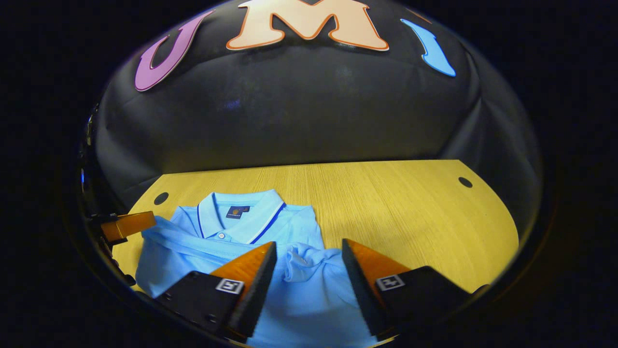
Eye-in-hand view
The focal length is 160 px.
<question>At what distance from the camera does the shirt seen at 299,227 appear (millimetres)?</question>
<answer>220</answer>
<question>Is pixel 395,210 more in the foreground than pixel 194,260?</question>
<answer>no</answer>
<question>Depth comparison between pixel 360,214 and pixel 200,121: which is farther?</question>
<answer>pixel 200,121</answer>
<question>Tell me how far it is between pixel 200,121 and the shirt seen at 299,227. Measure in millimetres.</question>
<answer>334</answer>
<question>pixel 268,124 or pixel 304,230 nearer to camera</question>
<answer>pixel 304,230</answer>
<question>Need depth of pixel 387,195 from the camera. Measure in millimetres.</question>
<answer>261</answer>
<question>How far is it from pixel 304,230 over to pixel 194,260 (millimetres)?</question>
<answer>186</answer>
